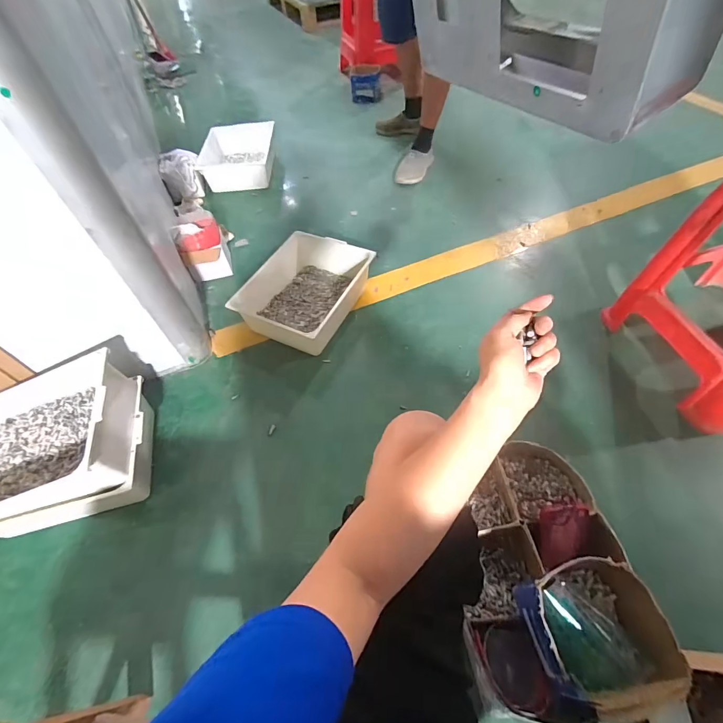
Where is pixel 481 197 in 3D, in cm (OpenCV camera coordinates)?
(48.9, -66.6, 154.4)

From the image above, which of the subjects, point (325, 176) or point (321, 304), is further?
point (325, 176)

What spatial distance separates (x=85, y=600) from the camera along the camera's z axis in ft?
2.391

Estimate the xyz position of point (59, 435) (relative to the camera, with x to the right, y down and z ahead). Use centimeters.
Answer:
(-63.4, 15.5, 79.8)

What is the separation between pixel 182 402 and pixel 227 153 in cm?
122.8

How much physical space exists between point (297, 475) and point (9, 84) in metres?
0.802

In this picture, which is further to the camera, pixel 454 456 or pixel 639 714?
pixel 639 714

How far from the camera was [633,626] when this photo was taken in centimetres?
51.2

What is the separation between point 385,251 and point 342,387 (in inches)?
22.18

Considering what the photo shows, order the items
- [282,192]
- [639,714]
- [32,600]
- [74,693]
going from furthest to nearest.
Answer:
[282,192]
[32,600]
[74,693]
[639,714]

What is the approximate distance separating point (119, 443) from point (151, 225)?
0.614 meters

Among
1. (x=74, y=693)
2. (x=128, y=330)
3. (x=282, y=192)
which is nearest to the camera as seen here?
(x=74, y=693)

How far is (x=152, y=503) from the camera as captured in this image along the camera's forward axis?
838 mm

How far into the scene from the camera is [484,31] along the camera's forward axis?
0.462 meters

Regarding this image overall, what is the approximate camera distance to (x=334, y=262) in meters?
1.192

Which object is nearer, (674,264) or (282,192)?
(674,264)

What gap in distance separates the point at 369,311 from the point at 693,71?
817mm

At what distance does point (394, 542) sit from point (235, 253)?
4.055 ft

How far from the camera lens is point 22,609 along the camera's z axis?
73.6cm

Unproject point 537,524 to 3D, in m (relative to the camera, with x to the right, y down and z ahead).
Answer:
(0.301, 0.280, 0.652)

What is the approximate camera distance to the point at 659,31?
31.8 cm

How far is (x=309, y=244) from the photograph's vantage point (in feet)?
3.889

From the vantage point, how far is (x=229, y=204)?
1505mm
